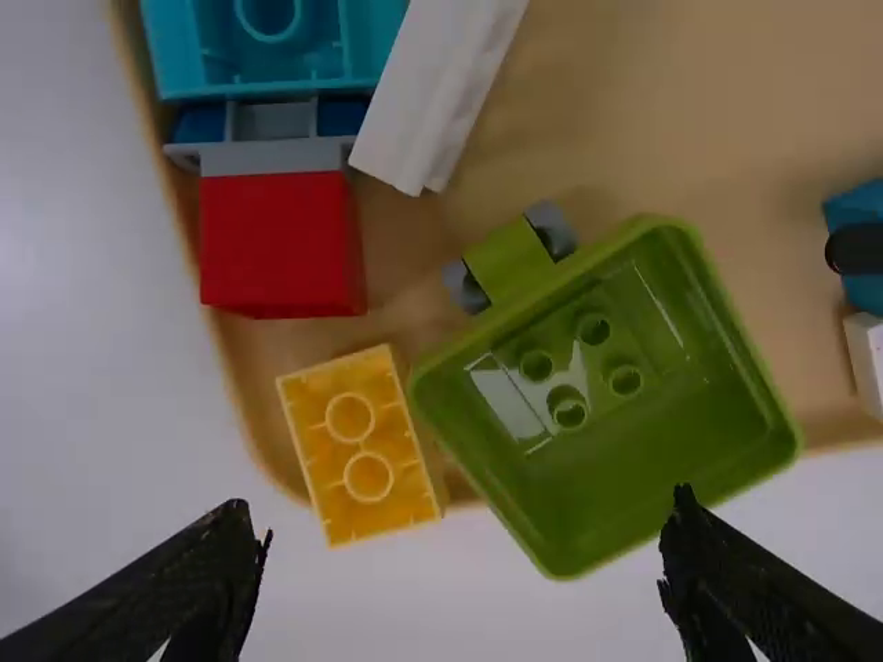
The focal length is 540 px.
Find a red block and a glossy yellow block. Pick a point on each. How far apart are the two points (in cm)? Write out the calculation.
Red block: pixel (280, 254), depth ≈ 12.0 cm
Glossy yellow block: pixel (373, 486), depth ≈ 13.8 cm
Offset in the image plane ≈ 5.9 cm
Depth offset = 13.8 − 12.0 = 1.8 cm
Total distance = √(offset in the image plane² + depth offset²) = √(5.9² + 1.8²) = 6.2 cm
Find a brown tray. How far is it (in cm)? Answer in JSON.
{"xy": [725, 116], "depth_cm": 13.7}
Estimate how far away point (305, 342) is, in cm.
15.5
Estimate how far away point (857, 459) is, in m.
0.17
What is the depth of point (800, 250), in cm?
14.8
